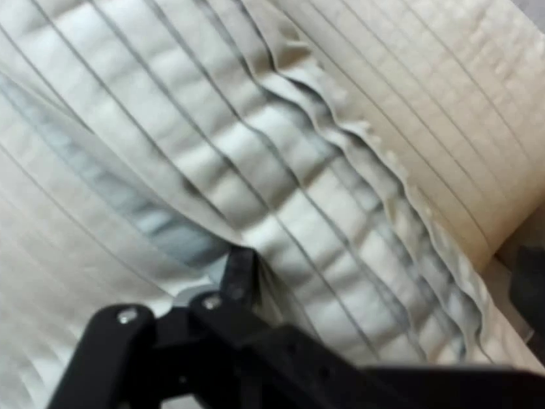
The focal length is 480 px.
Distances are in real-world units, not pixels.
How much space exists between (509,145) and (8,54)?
0.27 meters

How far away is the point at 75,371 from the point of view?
0.301 ft

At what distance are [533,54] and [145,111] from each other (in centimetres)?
26.1

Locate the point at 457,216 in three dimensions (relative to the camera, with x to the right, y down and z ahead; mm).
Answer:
(108, 7, 275)

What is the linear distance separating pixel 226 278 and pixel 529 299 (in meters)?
0.09

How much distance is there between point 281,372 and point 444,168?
217mm

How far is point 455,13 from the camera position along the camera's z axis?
0.29 m

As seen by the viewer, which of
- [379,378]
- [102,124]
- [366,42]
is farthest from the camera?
[366,42]

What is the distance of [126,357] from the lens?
0.10 m

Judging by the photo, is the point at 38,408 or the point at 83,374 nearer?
the point at 83,374

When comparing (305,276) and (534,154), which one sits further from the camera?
(534,154)

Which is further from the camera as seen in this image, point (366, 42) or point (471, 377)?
point (366, 42)

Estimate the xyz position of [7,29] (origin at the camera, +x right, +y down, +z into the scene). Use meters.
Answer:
(-0.083, -0.055, 0.154)

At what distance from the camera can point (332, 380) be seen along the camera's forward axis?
0.08m

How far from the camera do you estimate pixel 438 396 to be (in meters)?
0.09

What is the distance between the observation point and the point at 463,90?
28.2cm

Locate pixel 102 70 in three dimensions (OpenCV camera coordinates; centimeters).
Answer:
(-5.4, -4.3, 15.4)

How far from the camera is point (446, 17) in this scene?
28.7cm

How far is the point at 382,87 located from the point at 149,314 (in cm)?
20.3

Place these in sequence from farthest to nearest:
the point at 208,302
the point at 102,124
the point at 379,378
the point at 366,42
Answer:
the point at 366,42
the point at 102,124
the point at 208,302
the point at 379,378

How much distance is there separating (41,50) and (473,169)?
0.23 m

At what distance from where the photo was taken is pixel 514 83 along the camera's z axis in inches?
11.55

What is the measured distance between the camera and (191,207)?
15.5cm
